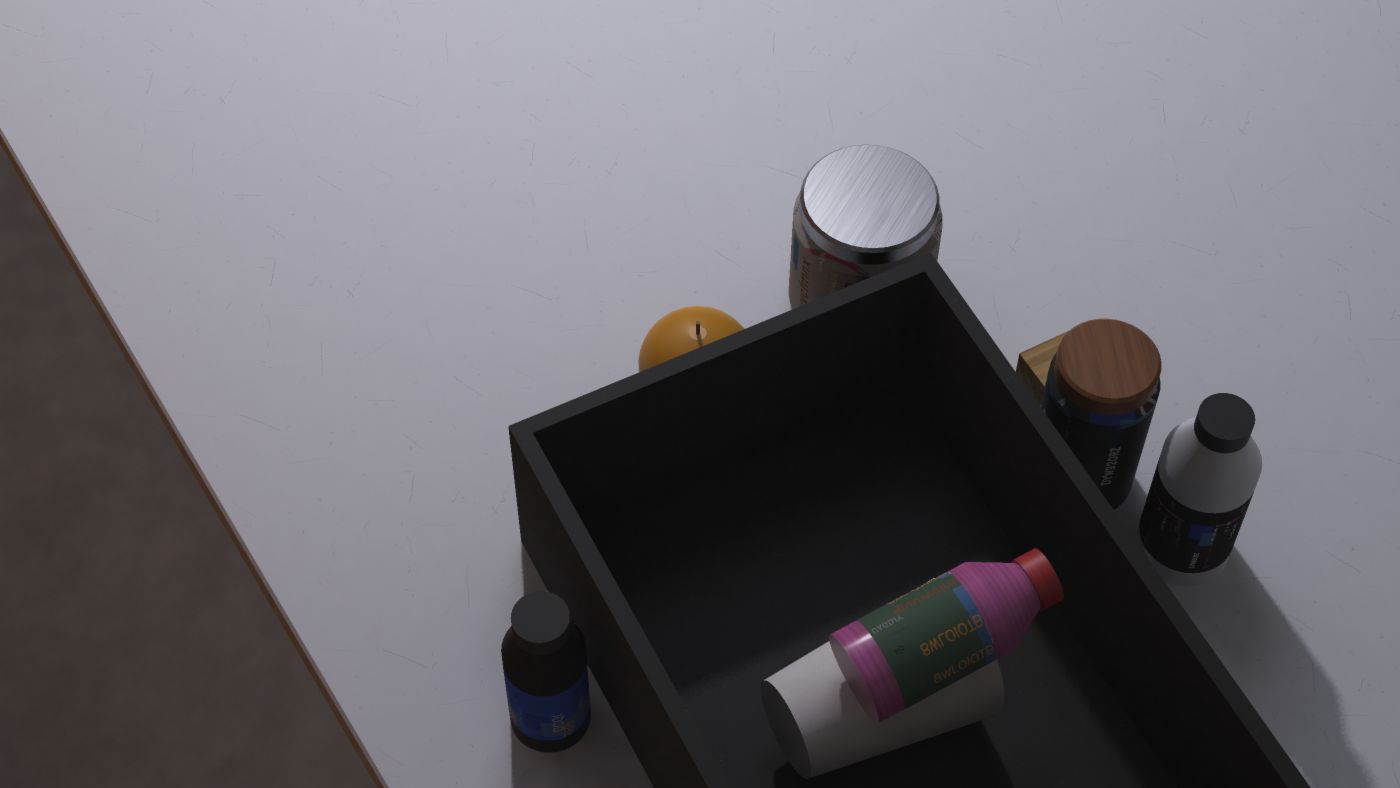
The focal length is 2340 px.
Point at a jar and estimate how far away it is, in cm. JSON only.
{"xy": [1104, 399], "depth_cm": 125.6}
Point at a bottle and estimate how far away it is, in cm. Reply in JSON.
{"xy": [942, 631], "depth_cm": 116.8}
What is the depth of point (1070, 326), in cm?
143.3
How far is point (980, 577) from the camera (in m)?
1.180
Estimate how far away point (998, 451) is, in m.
1.307
